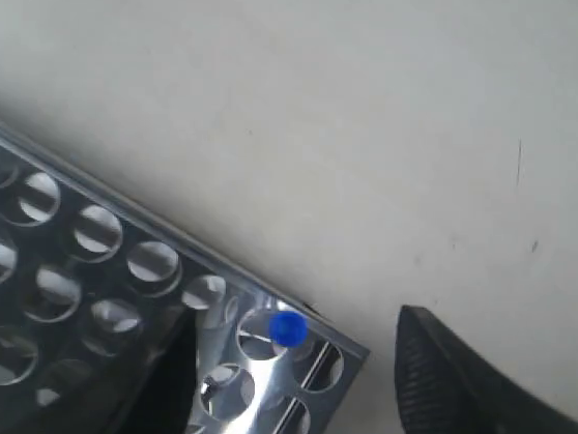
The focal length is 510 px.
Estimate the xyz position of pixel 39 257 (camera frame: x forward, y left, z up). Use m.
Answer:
(0.188, 0.089, -0.014)

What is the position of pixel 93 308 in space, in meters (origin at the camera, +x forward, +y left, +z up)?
(0.191, 0.072, -0.033)

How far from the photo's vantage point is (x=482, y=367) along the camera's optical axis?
0.091m

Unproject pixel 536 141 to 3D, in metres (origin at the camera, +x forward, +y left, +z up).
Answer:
(0.326, -0.159, 0.049)

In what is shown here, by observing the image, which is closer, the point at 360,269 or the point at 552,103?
the point at 360,269

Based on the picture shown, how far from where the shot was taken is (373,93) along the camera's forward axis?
30.0cm

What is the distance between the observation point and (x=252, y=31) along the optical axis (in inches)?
11.14

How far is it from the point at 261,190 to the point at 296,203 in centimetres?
2.2

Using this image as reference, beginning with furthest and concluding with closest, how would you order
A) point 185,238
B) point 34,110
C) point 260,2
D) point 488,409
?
point 260,2 → point 34,110 → point 185,238 → point 488,409

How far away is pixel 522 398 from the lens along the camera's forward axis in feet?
0.265

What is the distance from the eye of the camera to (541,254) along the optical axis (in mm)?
328

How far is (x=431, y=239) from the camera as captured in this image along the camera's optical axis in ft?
1.018

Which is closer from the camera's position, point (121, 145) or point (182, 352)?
point (182, 352)

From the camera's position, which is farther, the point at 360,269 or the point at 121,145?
the point at 360,269

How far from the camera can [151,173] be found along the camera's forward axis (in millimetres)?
275

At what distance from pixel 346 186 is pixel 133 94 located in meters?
0.128

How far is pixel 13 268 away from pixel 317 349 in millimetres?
117

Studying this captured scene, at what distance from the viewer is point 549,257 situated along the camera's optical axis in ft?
1.082

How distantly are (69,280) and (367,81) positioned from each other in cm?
19.6

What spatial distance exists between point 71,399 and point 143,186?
0.207 meters

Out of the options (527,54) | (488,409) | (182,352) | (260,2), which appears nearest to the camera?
(488,409)

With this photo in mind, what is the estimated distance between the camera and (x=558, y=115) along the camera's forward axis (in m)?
0.330

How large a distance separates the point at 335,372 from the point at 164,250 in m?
0.085
